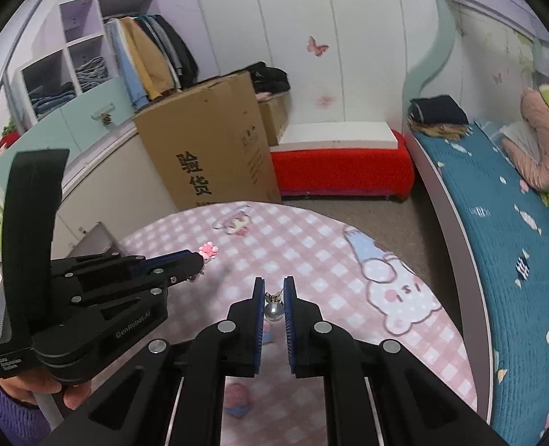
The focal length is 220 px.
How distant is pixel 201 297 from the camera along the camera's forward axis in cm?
21.8

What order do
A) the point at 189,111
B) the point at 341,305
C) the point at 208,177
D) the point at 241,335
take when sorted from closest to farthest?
the point at 241,335 < the point at 341,305 < the point at 189,111 < the point at 208,177

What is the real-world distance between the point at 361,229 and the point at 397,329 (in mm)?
1030

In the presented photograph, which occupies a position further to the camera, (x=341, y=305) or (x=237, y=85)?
(x=237, y=85)

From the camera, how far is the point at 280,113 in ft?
3.916

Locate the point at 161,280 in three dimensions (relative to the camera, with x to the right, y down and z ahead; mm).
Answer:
(-73, 37, 129)

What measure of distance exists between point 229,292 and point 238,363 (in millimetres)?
157

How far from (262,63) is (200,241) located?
40.82 inches

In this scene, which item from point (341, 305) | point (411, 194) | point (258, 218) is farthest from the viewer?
point (411, 194)

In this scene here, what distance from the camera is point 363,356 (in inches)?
2.58

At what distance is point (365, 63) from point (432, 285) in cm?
121.1

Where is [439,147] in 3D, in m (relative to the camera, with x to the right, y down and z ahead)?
(0.785, -0.363, 0.813)

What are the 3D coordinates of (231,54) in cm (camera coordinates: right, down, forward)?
(-25.9, -103.3, 107.2)

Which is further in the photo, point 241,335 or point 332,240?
point 332,240

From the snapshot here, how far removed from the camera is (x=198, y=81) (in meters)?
1.155

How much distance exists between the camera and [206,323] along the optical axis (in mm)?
195

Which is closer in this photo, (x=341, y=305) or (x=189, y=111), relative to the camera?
(x=341, y=305)

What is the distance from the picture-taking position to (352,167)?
1096 millimetres

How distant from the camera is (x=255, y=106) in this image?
90.6cm

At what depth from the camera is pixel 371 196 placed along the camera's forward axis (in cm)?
127.1

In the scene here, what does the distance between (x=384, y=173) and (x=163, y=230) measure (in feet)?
3.602

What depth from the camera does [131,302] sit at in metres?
0.098

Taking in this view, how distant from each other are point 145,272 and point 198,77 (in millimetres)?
1427
